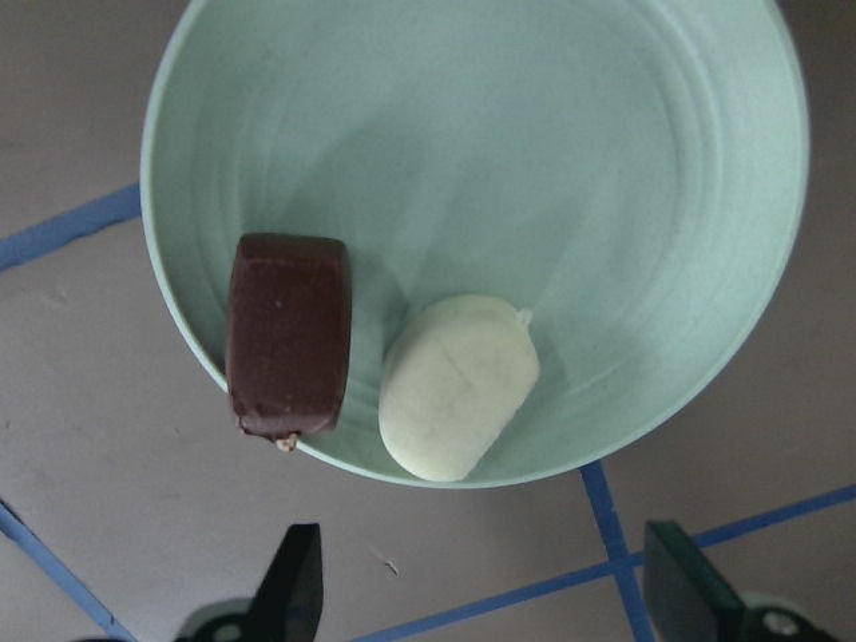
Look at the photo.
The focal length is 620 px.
**Compute the displacement from the fingertips to the dark reddish-brown bun at 288,336 in the end-effector frame.**
5.5 cm left; 5.1 cm up; 2.7 cm forward

**sideways and vertical correction to aim the gripper at the cream-white bun at 458,387?**
0.4 cm left; 3.3 cm up

**What's the along-axis gap between the gripper tips and the cream-white bun at 458,387?**
4.1 cm

